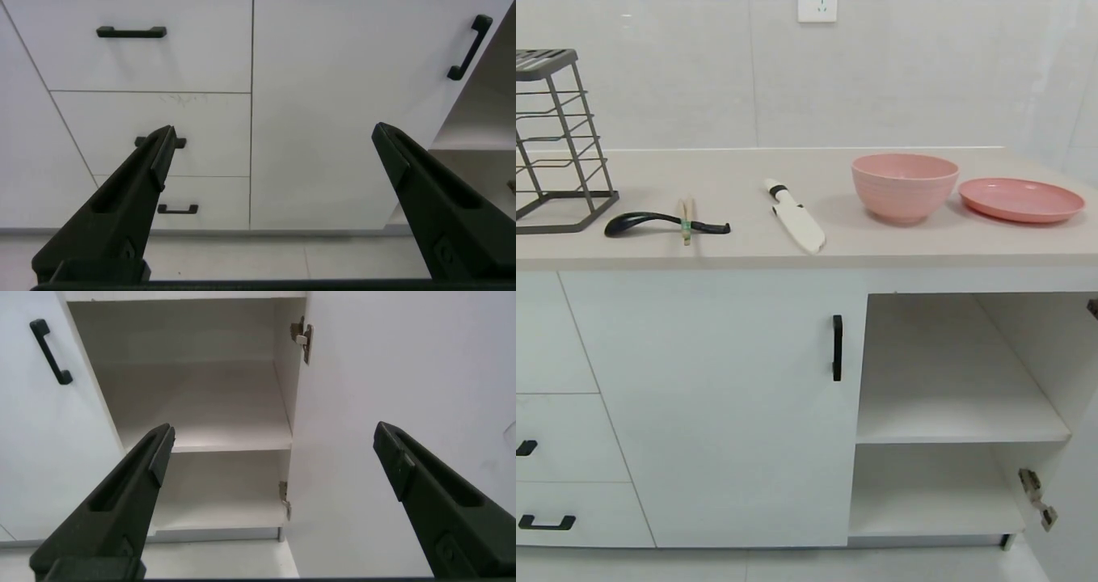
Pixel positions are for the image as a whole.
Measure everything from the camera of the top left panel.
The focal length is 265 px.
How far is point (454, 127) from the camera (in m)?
0.653
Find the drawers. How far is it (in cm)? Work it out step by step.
Pixel: (154, 59)
Edge pixels: (26, 46), (250, 46)
Span in pixels = 250 - 26 = 224 px
Actual span ≈ 37.6 cm
Distance = focal length * actual span / span in pixels = 265 * 37.6 / 224 = 44.5 cm
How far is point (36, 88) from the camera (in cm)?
49.0
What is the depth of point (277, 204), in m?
0.688
